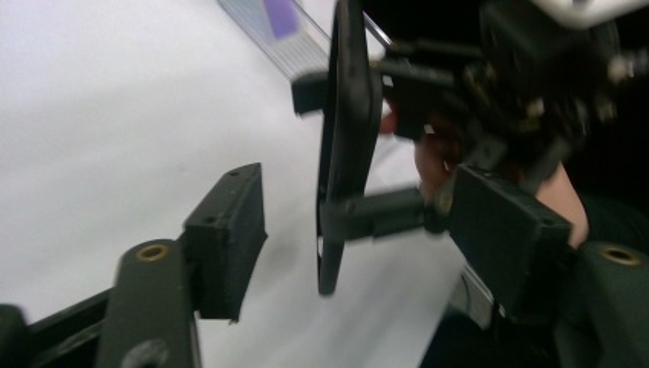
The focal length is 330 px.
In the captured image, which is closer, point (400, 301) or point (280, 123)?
point (400, 301)

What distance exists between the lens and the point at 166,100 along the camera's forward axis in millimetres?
286

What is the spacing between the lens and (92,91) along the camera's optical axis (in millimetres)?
257

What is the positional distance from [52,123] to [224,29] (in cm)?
20.1

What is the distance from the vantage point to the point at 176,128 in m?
0.278

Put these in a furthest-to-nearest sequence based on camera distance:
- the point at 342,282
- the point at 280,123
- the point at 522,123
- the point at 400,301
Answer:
the point at 280,123 → the point at 400,301 → the point at 342,282 → the point at 522,123

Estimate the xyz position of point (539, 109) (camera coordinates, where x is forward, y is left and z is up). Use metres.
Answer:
(0.143, -0.093, 0.032)

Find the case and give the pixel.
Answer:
[345, 138]

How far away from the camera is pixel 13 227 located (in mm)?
192

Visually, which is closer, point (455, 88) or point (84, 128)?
point (455, 88)

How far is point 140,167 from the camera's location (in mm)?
246

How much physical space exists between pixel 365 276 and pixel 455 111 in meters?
0.176

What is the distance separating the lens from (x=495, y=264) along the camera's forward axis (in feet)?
0.279

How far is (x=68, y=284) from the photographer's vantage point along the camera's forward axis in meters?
0.192

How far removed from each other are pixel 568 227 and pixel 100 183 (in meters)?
0.259

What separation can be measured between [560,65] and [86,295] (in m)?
0.265

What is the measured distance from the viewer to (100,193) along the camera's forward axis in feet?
0.734

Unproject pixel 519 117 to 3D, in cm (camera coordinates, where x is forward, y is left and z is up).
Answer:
(14.7, -8.7, 3.0)
